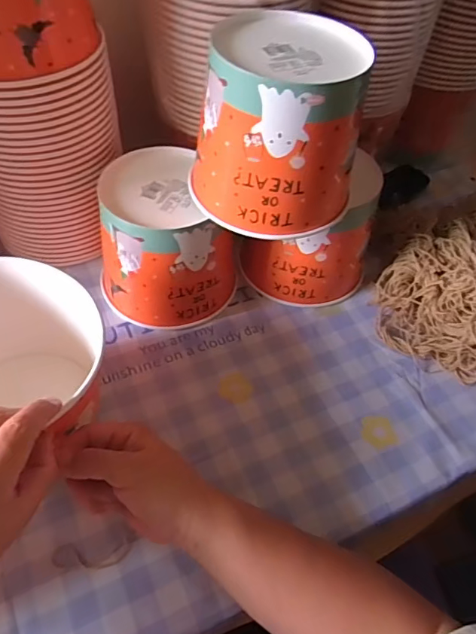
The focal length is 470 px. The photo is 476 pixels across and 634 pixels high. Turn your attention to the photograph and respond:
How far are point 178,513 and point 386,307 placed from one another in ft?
1.154

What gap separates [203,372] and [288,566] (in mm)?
217

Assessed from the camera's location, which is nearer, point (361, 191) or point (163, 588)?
point (163, 588)

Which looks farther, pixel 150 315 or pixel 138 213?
pixel 150 315

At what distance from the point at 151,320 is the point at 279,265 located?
0.157 m

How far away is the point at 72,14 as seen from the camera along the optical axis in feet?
1.340

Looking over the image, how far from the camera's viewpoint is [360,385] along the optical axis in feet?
1.669

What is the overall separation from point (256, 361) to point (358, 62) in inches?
11.71

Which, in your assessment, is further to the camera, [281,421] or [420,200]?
[420,200]

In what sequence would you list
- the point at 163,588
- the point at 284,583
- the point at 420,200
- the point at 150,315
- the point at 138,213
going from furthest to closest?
the point at 420,200 > the point at 150,315 > the point at 138,213 > the point at 163,588 > the point at 284,583

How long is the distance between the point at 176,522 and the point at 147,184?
1.075 ft

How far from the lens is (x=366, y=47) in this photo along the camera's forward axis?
384 millimetres

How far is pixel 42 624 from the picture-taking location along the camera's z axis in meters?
0.360

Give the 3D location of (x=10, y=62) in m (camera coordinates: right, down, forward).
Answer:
(-0.191, -0.213, 0.396)

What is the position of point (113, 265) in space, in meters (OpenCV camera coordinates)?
(-0.131, -0.054, 0.499)

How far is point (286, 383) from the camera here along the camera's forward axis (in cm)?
50.4

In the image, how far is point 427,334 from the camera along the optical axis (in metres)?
0.542

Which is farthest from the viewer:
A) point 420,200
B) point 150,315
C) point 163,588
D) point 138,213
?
point 420,200

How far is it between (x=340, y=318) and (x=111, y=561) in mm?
348

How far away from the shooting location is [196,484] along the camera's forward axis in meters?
0.345

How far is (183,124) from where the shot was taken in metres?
0.532

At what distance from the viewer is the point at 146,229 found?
443mm

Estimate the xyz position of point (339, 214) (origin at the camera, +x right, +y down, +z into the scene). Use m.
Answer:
(0.100, -0.101, 0.468)
